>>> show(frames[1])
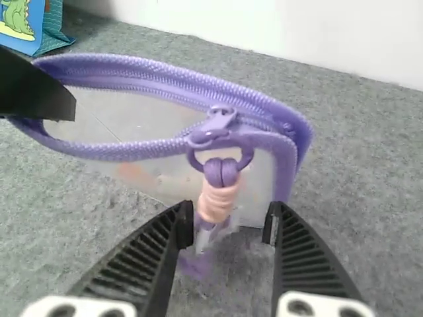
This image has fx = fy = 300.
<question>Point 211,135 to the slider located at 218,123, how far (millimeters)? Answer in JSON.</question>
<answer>{"estimate_mm": 6}</answer>
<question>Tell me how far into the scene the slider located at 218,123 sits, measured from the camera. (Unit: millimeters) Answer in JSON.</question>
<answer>{"estimate_mm": 112}</answer>
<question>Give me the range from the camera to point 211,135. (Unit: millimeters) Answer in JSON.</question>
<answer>{"estimate_mm": 110}</answer>
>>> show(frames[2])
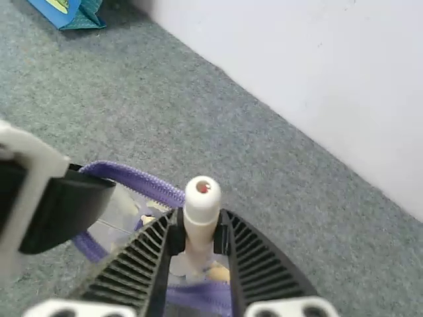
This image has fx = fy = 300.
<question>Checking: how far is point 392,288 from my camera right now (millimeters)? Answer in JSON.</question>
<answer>{"estimate_mm": 369}</answer>
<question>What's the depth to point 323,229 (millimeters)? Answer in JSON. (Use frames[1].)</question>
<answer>{"estimate_mm": 296}</answer>
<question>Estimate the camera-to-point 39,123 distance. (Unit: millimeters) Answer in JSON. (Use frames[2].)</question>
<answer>{"estimate_mm": 380}</answer>
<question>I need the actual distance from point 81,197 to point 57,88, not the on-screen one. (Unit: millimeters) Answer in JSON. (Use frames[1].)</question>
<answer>{"estimate_mm": 235}</answer>
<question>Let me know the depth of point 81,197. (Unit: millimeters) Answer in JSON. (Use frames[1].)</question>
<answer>{"estimate_mm": 332}</answer>
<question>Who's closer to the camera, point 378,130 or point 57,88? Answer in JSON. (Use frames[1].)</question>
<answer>{"estimate": "point 57,88"}</answer>
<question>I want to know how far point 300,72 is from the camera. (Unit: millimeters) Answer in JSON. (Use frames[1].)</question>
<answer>{"estimate_mm": 450}</answer>
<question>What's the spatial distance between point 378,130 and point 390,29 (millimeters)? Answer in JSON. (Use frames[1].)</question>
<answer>{"estimate_mm": 132}</answer>
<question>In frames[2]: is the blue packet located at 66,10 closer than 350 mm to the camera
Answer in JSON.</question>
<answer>{"estimate": false}</answer>
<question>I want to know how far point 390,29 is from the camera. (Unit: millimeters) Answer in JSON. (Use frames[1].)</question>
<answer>{"estimate_mm": 382}</answer>
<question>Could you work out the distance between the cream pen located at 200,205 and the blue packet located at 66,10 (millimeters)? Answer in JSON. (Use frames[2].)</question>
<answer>{"estimate_mm": 484}</answer>
